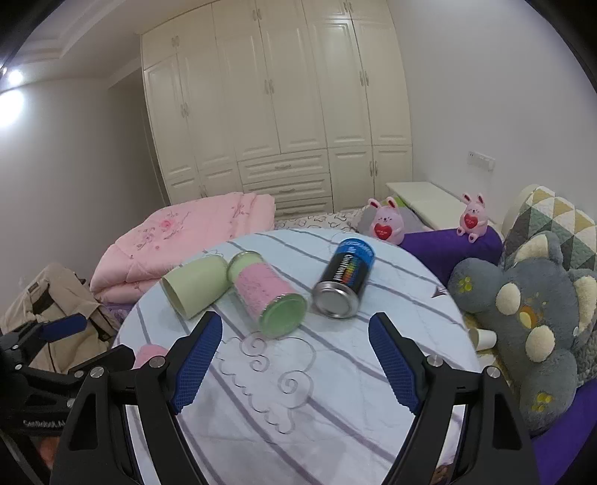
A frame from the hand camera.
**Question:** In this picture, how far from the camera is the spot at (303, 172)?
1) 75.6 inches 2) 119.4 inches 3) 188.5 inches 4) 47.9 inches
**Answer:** 1

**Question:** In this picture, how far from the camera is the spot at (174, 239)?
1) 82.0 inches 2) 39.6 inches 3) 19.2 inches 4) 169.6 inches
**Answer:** 2

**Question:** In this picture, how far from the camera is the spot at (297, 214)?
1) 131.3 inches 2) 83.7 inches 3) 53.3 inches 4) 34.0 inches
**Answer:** 2

